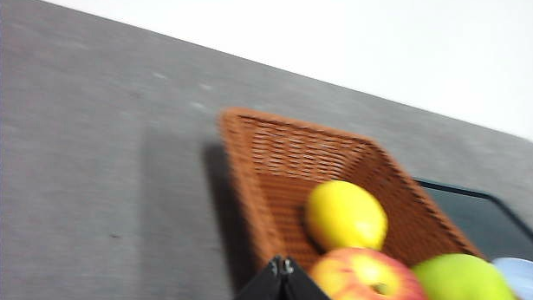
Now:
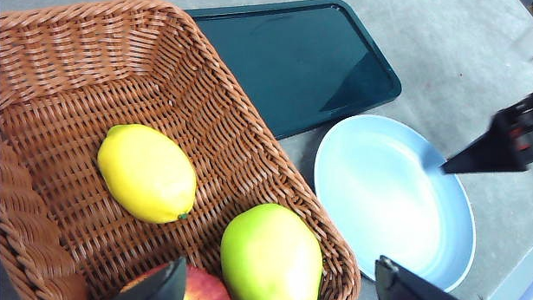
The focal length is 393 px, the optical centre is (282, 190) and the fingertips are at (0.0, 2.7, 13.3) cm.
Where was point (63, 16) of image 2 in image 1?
[301, 125]
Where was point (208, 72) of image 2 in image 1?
[398, 183]
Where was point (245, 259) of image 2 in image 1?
[438, 276]
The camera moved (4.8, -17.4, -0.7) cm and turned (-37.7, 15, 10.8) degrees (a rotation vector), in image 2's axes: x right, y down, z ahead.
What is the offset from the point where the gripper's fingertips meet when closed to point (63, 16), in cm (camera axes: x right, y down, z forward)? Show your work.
Match in image 1: (301, 125)
Lens distortion: small
Corrected for the turn = (301, 125) rotated by (37.7, -15, -10.8) degrees = (124, -234)
Parallax in y = -234 - 16 = -250 px
Pixels from centre = -234 - 190 = -424 px
Depth = (focal length * move down - pixels from centre * move ahead) / parallax = (393 * (-17.4) - (-424) * (-0.7)) / (-250) = (-6838.2 - 296.8) / (-250) = -7135 / (-250) = 28.5 cm
Right of the camera ≈ -15.7 cm
Down from the camera ≈ -12.6 cm
Offset = (right, down, depth) - fingertips = (-15.7, -12.6, 28.5) - (0.0, 2.7, 13.3) = (-15.7, -15.3, 15.2) cm
Would closing now pinch that exact spot? no
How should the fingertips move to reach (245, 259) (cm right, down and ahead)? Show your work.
Match in image 1: (438, 276)
Lens distortion: small
Corrected for the turn = (438, 276) rotated by (37.7, -15, -10.8) degrees = (322, -16)
Parallax in y = -16 - 259 = -275 px
Pixels from centre = -16 - 190 = -206 px
Depth = (focal length * move down - pixels from centre * move ahead) / parallax = (393 * (-17.4) - (-206) * (-0.7)) / (-275) = (-6838.2 - 144.2) / (-275) = -6982.4 / (-275) = 25.4 cm
Right of the camera = (x - centre x) * depth / focal length = (245 - 282) * 25.4 / 393 = -2.4 cm
Down from the camera = (y - centre y) * depth / focal length = (259 - 190) * 25.4 / 393 = 4.5 cm
Offset = (right, down, depth) - fingertips = (-2.4, 4.5, 25.4) - (0.0, 2.7, 13.3) = (-2.4, 1.8, 12.1) cm
Would closing now pinch that exact spot? no
